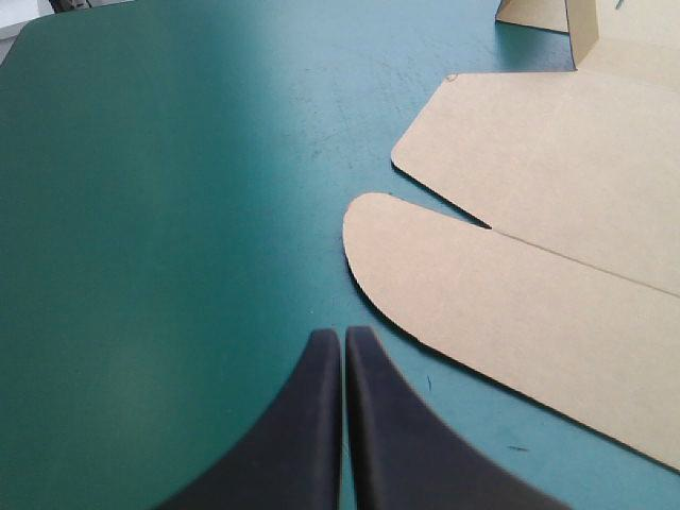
1. nearer the camera? the spot at <226, 307> or the spot at <162, 139>
spot at <226, 307>
2. Which is closer: the spot at <200, 257>, the spot at <39, 47>?
spot at <200, 257>
3. Which is the more distant of the spot at <52, 74> and the spot at <360, 306>?
spot at <52, 74>
4. Find the distance between the spot at <476, 237> and the camera. Answer in inches. Digits only.
13.7
5. Please compute the straight-line distance between the spot at <476, 237> and the spot at <226, 307>. Answer in inches. Digits only.
6.6
6. How far does the spot at <162, 139> sit from the spot at <52, 74>? Answer in inches. Digits only.
7.2
